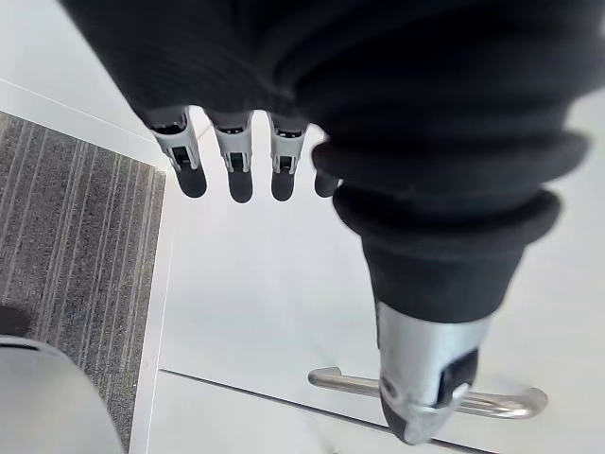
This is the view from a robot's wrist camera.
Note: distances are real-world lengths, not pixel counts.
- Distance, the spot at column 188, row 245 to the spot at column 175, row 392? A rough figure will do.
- approximately 0.26 m
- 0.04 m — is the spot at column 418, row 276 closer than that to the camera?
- no
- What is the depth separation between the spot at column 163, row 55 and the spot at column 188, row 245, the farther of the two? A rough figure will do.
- approximately 0.51 m
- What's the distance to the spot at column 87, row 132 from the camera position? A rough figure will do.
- approximately 0.52 m
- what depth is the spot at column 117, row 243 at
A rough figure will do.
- approximately 0.54 m
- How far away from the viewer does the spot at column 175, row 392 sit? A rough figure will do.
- approximately 0.48 m
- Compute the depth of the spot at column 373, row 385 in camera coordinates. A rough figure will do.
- approximately 0.19 m
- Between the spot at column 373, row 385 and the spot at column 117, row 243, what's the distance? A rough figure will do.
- approximately 0.54 m
